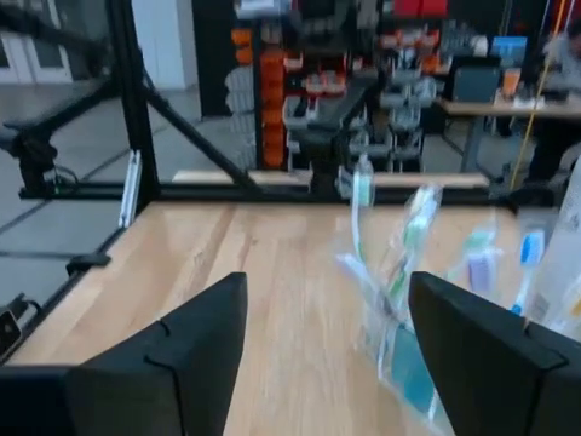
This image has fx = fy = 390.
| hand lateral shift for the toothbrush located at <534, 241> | 0.186 metres right |
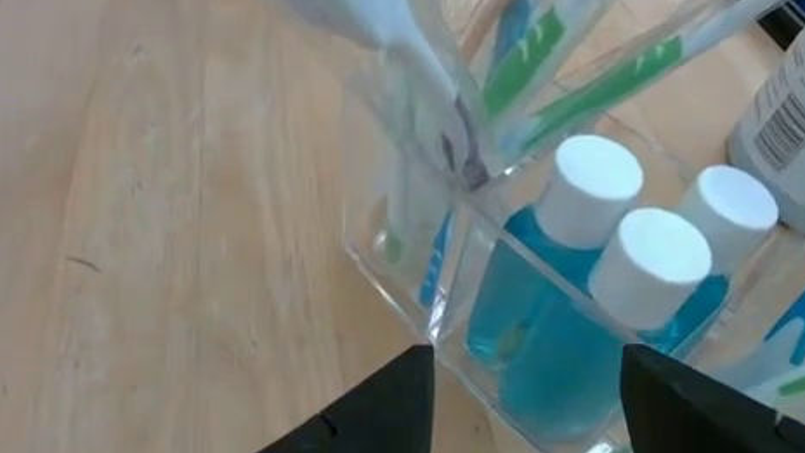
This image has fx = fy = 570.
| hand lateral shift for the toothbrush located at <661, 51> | 0.040 metres right |
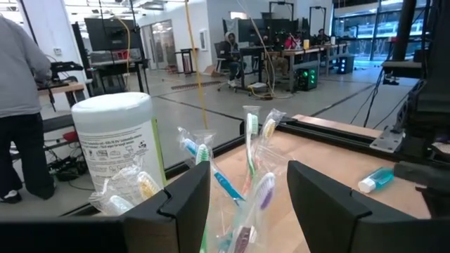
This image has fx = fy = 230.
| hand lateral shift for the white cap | 0.250 metres right |
